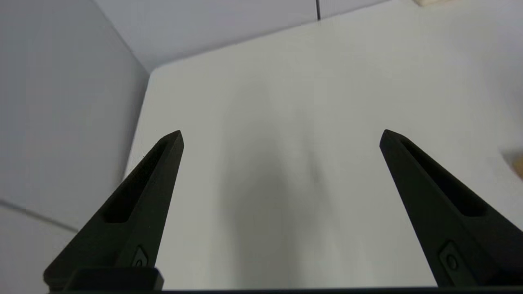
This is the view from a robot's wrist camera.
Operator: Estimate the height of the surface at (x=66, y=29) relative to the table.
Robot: Approx. 16.5 cm.
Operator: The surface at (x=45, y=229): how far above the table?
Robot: Approx. 8.5 cm.
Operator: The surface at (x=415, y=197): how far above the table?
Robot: Approx. 19.9 cm.
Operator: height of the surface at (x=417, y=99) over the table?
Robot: Approx. 0.0 cm.
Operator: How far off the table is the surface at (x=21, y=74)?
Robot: Approx. 17.8 cm.
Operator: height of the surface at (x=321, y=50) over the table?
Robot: Approx. 0.0 cm.
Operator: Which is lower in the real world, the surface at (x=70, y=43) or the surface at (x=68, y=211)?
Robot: The surface at (x=68, y=211).
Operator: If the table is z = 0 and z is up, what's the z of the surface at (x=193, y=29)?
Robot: Approx. 5.2 cm.
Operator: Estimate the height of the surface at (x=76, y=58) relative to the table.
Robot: Approx. 13.6 cm.
